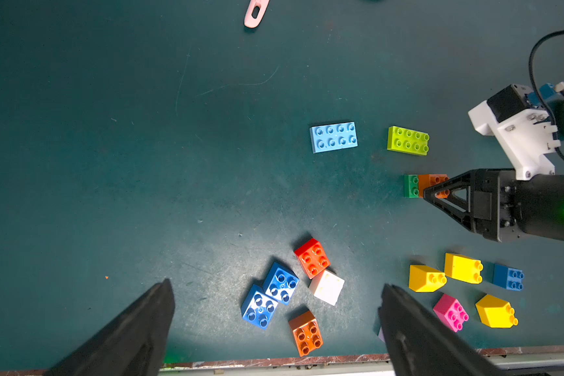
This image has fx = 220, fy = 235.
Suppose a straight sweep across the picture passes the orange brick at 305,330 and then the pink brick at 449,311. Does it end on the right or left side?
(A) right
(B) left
(A) right
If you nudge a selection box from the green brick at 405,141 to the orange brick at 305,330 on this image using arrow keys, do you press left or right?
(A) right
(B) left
(B) left
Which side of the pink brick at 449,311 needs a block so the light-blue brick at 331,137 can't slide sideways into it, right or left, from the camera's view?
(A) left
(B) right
(A) left
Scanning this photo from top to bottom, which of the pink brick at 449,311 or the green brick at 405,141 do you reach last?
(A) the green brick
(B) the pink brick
(B) the pink brick
